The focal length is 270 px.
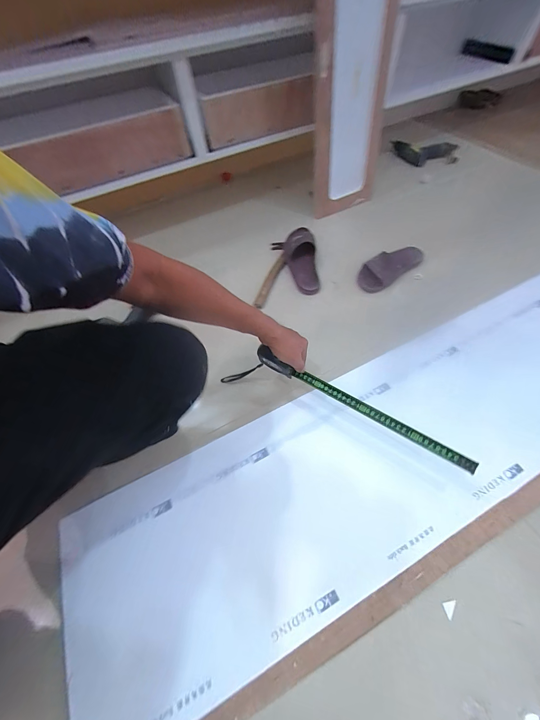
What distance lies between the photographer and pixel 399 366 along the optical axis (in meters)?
0.673

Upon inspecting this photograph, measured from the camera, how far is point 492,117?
137.7 cm

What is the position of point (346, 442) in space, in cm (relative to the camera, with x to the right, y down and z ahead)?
(16.0, 17.4, 57.5)

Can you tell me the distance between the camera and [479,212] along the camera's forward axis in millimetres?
1084

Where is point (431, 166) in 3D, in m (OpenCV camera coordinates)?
(0.680, -0.814, 1.150)

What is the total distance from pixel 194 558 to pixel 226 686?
0.167 m

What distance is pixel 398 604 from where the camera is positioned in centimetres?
43.6

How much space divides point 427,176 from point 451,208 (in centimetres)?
17.9

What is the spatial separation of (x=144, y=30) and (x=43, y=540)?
1120mm

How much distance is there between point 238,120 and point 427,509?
3.925ft

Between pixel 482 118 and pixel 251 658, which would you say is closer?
pixel 251 658

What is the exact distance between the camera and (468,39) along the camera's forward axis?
1.064 meters

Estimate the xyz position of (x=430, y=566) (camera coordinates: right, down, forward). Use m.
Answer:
(0.270, 0.348, 0.461)

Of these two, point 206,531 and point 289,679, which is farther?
point 206,531

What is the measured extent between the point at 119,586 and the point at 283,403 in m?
0.442

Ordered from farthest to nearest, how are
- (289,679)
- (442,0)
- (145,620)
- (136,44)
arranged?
(442,0), (136,44), (145,620), (289,679)

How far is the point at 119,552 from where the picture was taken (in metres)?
0.496

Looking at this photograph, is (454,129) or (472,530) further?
(454,129)

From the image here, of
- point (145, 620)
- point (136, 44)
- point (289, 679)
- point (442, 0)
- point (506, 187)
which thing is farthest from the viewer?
point (506, 187)

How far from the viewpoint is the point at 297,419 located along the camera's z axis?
0.612 m

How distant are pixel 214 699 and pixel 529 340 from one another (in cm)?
95.1

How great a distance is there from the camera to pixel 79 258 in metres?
0.244

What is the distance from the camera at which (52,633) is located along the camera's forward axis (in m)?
0.446
